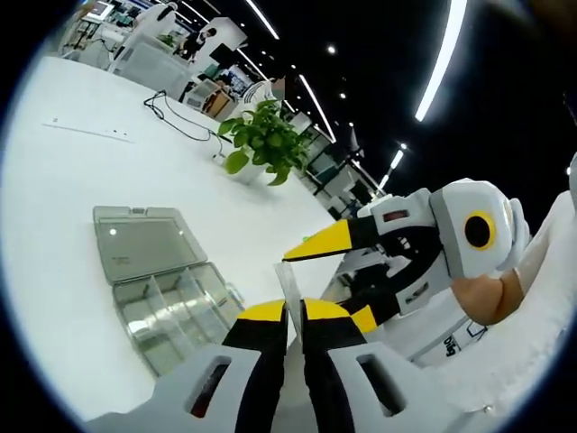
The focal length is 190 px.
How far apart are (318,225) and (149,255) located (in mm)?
1003

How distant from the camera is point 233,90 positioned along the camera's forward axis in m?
4.185

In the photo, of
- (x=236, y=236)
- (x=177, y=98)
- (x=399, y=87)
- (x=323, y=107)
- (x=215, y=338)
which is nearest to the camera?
(x=215, y=338)

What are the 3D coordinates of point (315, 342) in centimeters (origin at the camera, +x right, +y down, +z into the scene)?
(0.9, 5.0, 6.2)

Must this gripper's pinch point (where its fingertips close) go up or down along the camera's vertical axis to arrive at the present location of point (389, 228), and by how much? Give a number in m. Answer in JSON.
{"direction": "up", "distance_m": 0.049}

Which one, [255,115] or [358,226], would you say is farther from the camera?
[255,115]

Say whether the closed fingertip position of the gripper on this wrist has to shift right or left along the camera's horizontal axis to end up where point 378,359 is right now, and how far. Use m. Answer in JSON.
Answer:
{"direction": "right", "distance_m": 0.026}

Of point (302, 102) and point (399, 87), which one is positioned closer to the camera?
point (399, 87)

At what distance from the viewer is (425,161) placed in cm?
332.7

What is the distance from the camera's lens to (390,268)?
91.80 inches

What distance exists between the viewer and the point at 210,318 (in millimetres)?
227

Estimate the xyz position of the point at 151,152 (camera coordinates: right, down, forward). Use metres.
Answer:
(-0.361, -0.163, 0.370)

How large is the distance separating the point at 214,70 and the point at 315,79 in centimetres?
258.6

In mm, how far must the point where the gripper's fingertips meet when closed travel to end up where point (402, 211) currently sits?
103

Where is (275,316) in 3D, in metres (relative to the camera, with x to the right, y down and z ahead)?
(-0.009, 0.051, 0.086)

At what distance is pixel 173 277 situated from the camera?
204 mm

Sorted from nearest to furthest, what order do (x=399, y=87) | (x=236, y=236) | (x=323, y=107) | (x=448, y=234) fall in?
(x=448, y=234) → (x=236, y=236) → (x=399, y=87) → (x=323, y=107)

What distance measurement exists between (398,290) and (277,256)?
1.371 feet

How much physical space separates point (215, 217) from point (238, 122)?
38.0 cm

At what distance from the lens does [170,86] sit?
72.7 centimetres

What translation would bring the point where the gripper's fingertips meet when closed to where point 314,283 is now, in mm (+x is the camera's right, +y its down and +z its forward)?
(63, 152, 442)

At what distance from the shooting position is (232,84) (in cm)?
408.2

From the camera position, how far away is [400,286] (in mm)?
120

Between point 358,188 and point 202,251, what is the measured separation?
5136 mm

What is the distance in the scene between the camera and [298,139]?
2.100 ft

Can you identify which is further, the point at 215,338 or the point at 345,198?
the point at 345,198

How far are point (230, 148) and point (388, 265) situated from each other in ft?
8.111
